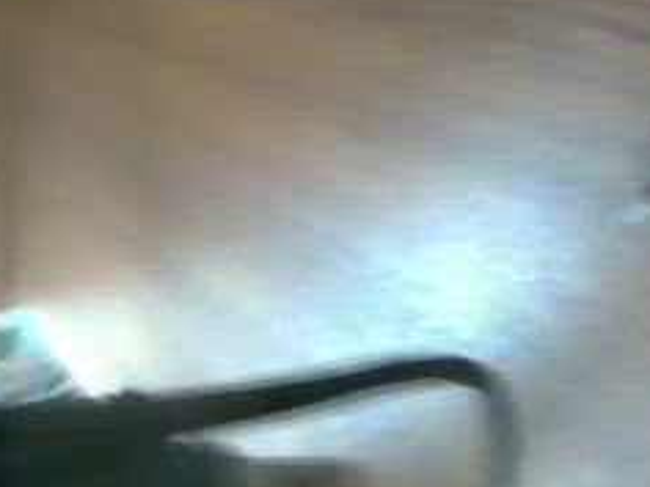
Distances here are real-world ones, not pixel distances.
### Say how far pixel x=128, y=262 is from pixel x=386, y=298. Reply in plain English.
About 30.7 centimetres, straight-line.

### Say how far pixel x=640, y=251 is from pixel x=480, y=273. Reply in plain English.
About 7.2 centimetres, straight-line.

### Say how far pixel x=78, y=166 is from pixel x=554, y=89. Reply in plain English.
About 49.7 centimetres, straight-line.

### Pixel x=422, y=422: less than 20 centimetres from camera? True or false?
False

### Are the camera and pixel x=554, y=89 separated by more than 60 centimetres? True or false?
False

